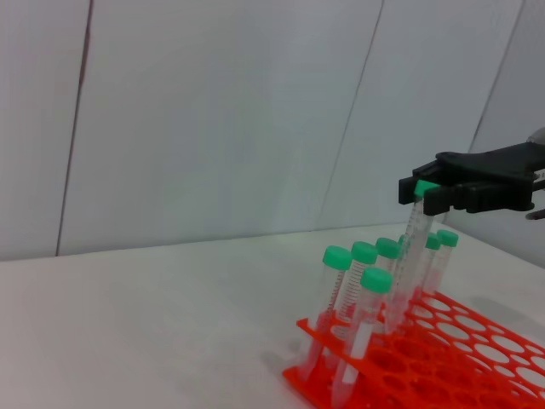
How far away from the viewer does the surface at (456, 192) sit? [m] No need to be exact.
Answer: Looks like 0.41 m.
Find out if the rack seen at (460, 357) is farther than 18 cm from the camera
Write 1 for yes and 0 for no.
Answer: 1
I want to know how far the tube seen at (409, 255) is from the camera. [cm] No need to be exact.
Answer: That's 44 cm.
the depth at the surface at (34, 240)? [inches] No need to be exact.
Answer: 20 in.
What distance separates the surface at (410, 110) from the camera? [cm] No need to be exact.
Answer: Approximately 83 cm.
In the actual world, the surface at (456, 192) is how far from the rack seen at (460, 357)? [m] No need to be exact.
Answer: About 0.13 m.
